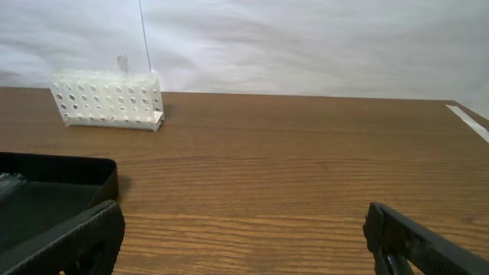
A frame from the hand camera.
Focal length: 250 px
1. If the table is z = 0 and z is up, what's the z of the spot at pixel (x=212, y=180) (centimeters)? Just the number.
0.0
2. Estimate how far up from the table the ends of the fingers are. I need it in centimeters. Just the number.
17.0
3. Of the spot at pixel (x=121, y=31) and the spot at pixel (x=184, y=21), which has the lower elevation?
spot at pixel (x=121, y=31)
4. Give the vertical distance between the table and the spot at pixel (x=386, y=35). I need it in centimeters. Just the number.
15.1
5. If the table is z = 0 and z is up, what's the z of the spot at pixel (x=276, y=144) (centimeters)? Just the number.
0.0
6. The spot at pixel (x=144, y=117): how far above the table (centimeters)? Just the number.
2.5
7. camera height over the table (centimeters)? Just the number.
25.0
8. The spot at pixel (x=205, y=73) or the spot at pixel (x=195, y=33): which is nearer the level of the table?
spot at pixel (x=205, y=73)
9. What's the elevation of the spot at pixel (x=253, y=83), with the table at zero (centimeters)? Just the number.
2.8
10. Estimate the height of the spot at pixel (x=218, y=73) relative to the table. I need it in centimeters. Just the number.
5.0
